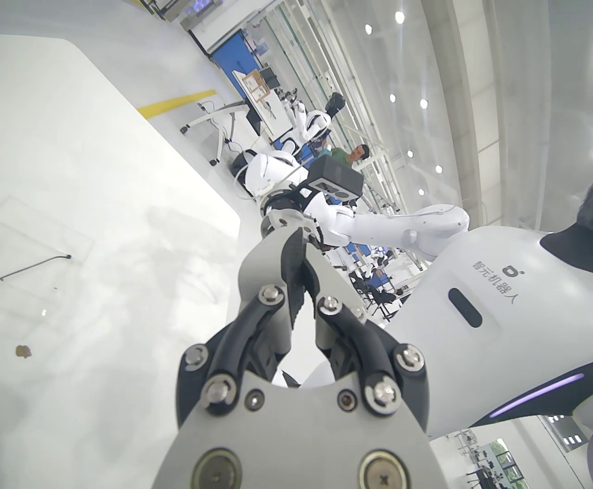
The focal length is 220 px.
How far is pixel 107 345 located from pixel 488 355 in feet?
1.60

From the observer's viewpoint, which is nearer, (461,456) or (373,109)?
(461,456)

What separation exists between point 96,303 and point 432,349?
0.48 metres

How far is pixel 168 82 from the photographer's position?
237.2cm

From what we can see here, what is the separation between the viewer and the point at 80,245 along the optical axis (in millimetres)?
277

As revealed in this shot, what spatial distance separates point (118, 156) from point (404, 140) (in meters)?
6.09

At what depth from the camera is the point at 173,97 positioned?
231.2 cm

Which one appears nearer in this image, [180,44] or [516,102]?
[516,102]

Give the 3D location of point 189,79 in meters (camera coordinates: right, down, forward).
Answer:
(-1.578, -2.317, 2.975)

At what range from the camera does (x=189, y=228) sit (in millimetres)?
496

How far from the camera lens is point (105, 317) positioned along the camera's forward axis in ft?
0.86

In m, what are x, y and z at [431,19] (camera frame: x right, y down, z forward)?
(2.076, -3.628, 3.213)

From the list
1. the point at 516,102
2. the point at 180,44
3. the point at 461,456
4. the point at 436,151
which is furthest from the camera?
the point at 436,151

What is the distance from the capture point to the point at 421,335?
37.0 cm

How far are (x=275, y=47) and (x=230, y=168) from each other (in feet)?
12.29

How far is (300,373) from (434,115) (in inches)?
209.25

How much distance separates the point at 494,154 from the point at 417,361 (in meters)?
5.77

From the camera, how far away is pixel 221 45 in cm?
423.9

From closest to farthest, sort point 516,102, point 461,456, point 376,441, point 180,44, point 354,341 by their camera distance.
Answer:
point 376,441
point 354,341
point 516,102
point 180,44
point 461,456

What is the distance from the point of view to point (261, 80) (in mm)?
2007

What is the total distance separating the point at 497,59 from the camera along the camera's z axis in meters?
2.90

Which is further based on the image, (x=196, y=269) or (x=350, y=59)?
(x=350, y=59)

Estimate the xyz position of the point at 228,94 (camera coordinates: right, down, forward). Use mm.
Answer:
(-1485, -3014, 4331)
